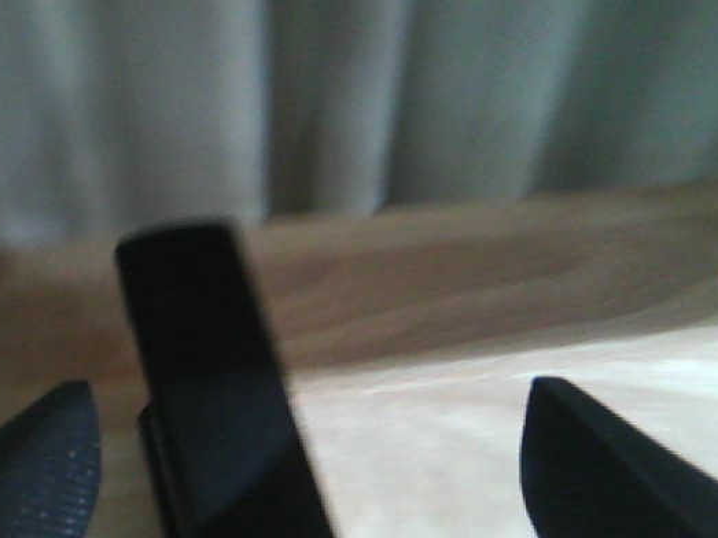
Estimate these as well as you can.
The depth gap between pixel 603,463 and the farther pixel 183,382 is 9.1 centimeters.
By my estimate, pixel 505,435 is 26.1 centimeters from the camera.
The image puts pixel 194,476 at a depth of 17.0 centimeters.
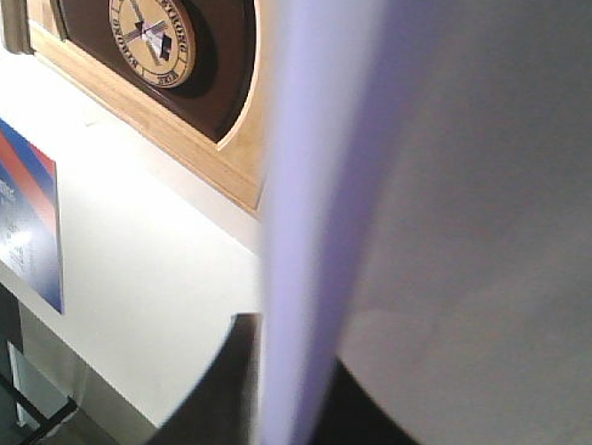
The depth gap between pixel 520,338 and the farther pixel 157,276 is 102.4 centimeters.
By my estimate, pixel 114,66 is 96.5 centimeters from the camera.
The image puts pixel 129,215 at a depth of 116.5 centimeters.
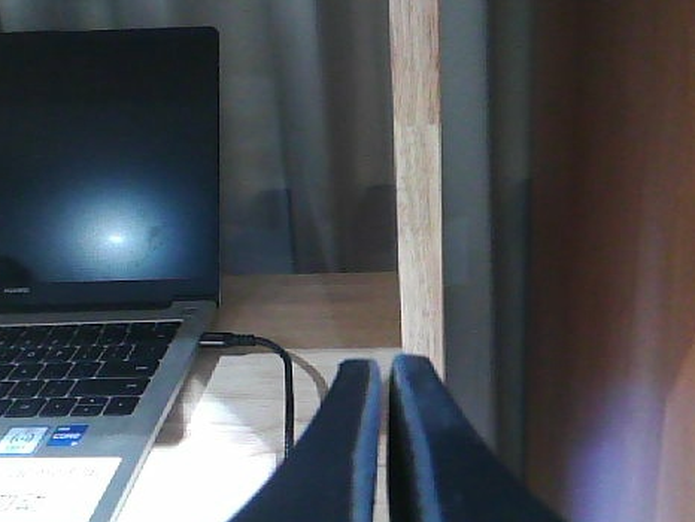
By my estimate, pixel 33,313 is 55.7 centimeters from the camera.
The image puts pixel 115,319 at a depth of 54.3 centimeters.
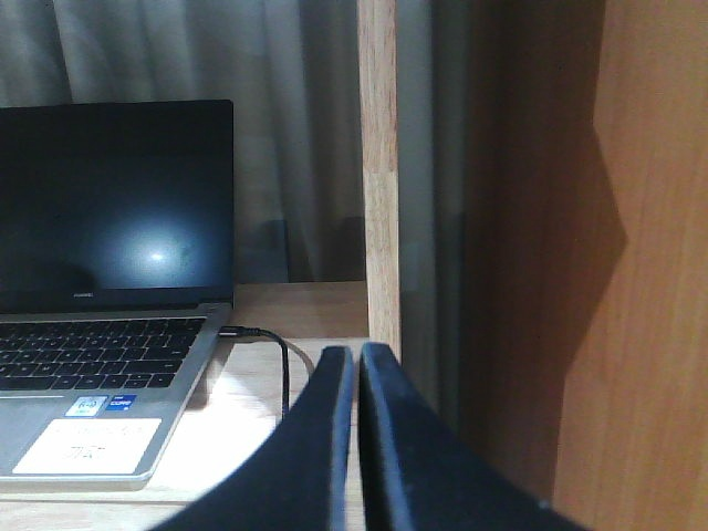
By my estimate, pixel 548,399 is 55.9 centimeters from the camera.
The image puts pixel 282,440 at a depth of 7.9 centimeters.
